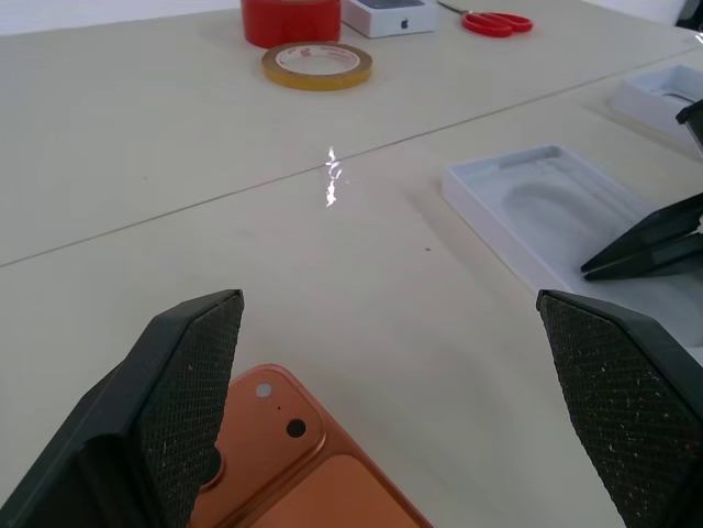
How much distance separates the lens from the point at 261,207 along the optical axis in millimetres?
261

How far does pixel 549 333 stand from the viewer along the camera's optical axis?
98 mm

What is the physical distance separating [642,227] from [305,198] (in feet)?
0.607

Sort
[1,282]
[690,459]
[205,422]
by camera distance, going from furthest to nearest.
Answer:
[1,282] > [205,422] > [690,459]

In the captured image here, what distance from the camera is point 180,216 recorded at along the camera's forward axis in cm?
25.2

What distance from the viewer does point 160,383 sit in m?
0.063

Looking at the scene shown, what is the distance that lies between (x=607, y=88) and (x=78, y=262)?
475 millimetres

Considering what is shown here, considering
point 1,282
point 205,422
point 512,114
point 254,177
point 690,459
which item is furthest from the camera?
point 512,114

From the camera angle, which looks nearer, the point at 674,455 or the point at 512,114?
the point at 674,455

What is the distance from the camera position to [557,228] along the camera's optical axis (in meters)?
0.254

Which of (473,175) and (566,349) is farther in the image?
(473,175)

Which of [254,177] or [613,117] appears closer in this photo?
[254,177]

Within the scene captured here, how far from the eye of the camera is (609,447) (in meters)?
0.074

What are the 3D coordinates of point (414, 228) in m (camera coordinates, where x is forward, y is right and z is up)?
(0.252, 0.037, 0.020)

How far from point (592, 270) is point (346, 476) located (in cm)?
16.7

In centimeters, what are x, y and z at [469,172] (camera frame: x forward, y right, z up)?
(29.3, 8.1, 6.2)

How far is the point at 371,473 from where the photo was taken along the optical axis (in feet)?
0.470

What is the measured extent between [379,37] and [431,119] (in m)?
0.211

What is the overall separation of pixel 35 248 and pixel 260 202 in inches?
4.82

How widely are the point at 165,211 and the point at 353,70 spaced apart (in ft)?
0.786

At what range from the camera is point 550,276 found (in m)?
0.220

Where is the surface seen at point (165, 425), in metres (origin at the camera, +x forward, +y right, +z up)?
(0.063, -0.027, -0.024)

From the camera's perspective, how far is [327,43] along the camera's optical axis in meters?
0.452
